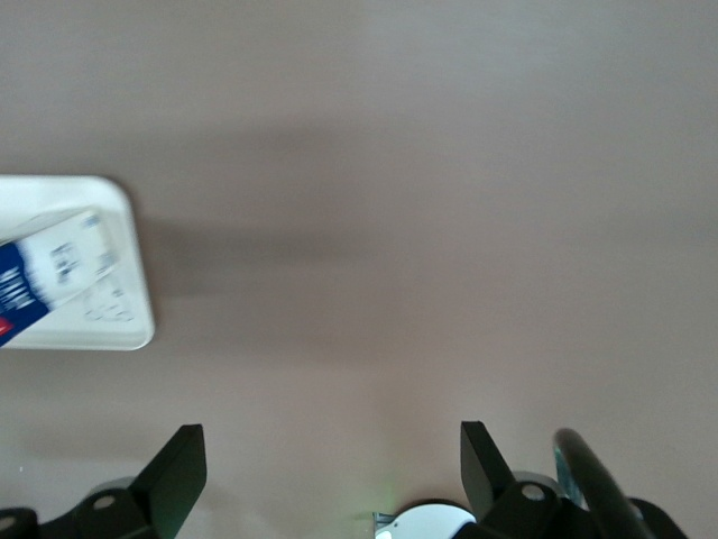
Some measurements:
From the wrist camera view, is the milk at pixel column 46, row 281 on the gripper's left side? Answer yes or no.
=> yes
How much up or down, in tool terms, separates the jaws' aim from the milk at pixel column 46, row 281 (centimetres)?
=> up: 2.1cm
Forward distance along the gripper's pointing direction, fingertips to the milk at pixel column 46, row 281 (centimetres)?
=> approximately 25.4cm
